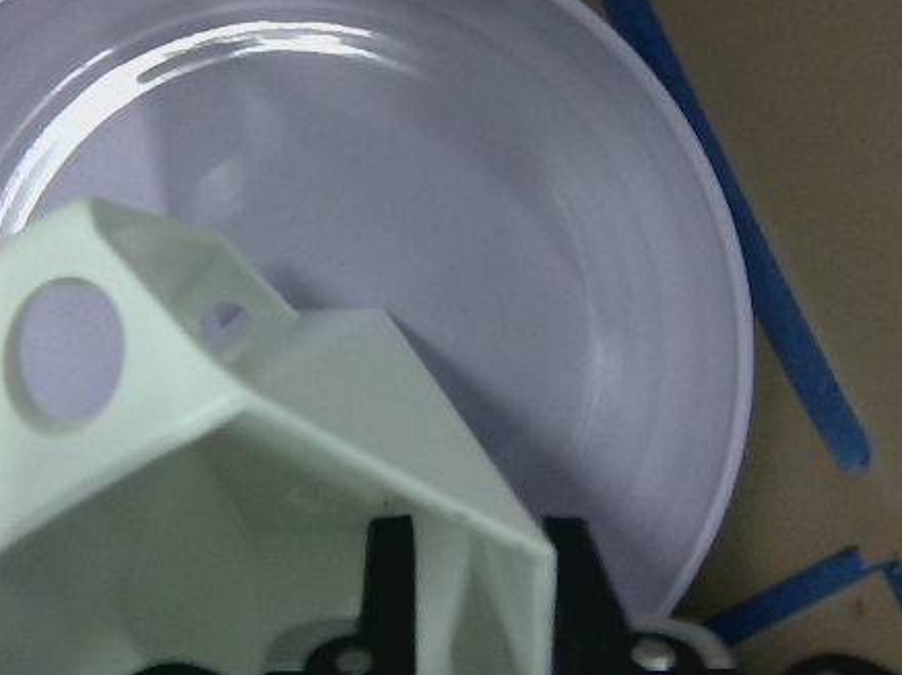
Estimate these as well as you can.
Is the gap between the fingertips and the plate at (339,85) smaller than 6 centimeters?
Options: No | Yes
No
